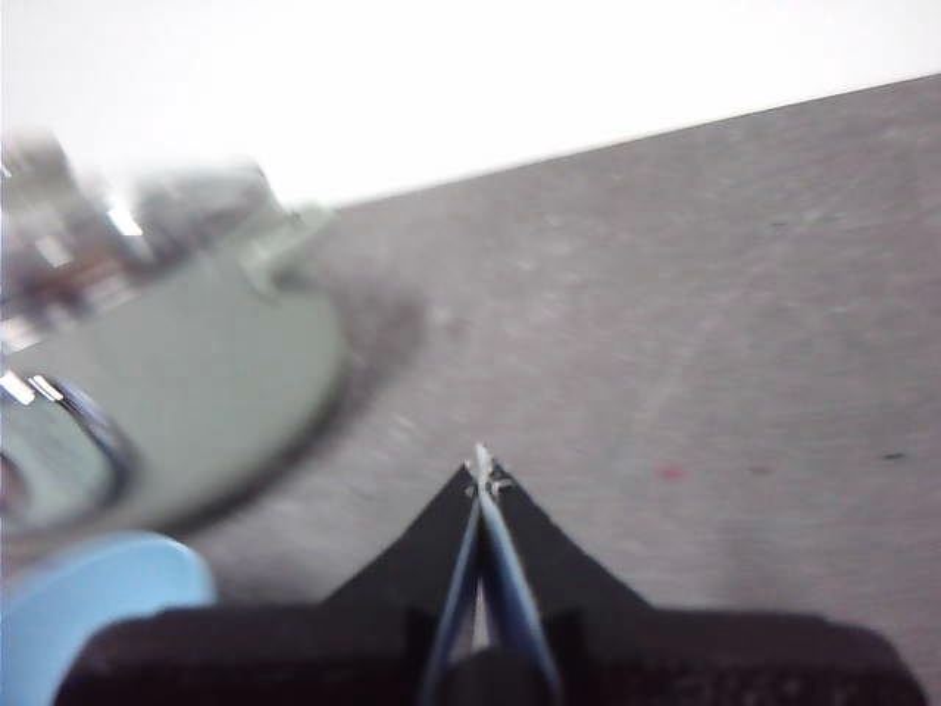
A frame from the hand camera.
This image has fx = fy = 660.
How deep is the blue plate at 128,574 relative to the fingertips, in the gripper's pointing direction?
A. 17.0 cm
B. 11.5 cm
B. 11.5 cm
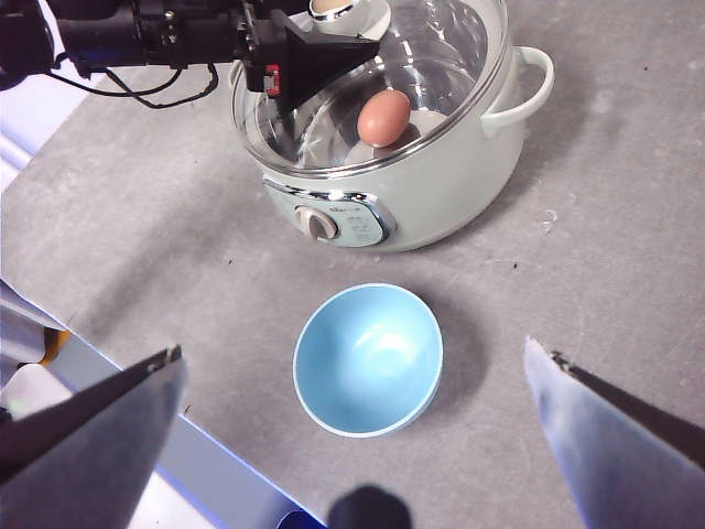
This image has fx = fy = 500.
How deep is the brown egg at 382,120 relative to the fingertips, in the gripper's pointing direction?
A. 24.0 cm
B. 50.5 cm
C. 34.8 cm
C. 34.8 cm
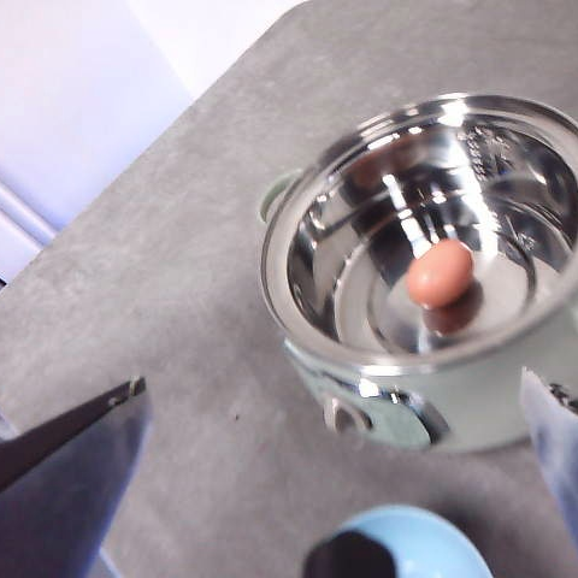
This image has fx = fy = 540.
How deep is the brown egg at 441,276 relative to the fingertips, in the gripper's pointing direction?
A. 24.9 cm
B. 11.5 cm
A. 24.9 cm
